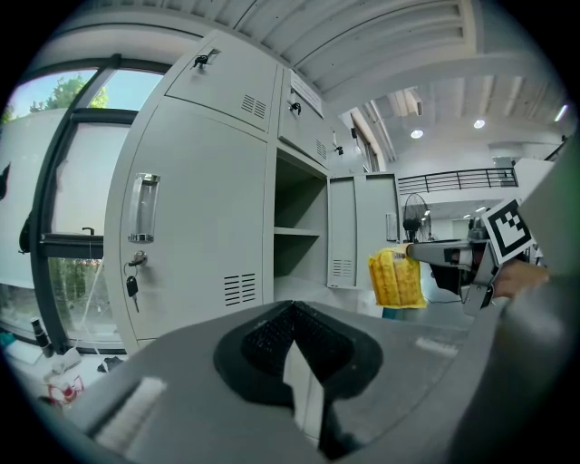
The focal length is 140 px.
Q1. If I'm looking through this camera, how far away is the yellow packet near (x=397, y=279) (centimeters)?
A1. 20.4

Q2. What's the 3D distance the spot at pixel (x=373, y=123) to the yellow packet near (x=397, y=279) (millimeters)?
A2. 5452

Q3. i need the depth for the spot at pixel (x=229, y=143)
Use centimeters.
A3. 24.0

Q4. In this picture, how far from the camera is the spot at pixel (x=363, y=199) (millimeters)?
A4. 440

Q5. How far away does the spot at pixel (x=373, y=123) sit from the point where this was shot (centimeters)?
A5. 334.0

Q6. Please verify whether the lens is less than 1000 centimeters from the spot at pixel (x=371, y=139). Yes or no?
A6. Yes.

